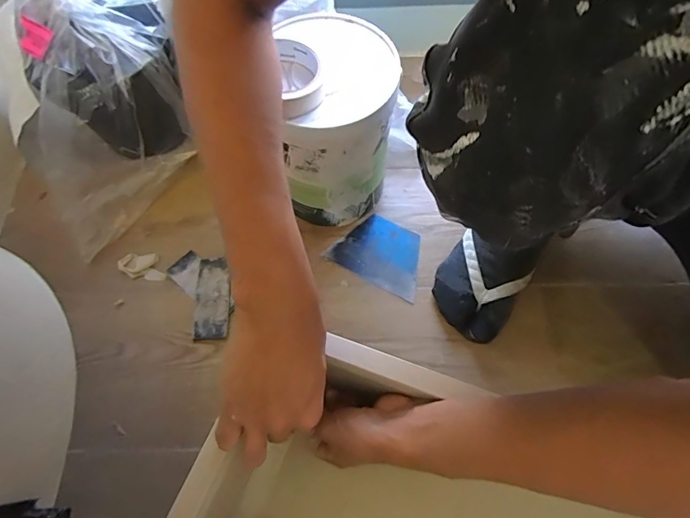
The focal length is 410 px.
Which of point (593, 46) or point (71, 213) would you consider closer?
point (593, 46)

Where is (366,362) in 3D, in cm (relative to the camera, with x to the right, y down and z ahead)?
(2.1, 9.8, 39.6)

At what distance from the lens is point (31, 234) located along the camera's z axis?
62.0 centimetres

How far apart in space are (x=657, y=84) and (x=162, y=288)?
1.913 ft

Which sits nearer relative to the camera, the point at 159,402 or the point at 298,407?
the point at 298,407

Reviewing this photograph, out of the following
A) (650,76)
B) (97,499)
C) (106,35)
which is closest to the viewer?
(650,76)

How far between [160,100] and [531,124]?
56.9 cm

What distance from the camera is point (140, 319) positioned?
0.569 meters

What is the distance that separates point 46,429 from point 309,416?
44.3 centimetres

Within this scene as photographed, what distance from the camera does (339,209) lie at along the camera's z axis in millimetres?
579

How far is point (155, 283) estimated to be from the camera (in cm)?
59.1

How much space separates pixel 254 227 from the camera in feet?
0.929

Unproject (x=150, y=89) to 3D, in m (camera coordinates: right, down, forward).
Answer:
(-0.257, -0.225, 0.549)

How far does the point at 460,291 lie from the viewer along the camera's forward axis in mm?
538

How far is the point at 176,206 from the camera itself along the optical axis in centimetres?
64.3

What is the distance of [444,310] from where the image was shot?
0.550 meters

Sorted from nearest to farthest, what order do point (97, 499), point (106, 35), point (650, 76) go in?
point (650, 76)
point (97, 499)
point (106, 35)

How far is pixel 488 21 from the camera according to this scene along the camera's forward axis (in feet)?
0.575

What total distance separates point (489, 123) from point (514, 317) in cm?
44.4

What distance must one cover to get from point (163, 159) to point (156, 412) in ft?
1.191

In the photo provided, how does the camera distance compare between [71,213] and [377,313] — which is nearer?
[377,313]

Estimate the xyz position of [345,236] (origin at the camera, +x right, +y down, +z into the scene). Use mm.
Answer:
(1, -33, 615)

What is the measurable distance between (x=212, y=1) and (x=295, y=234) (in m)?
0.175
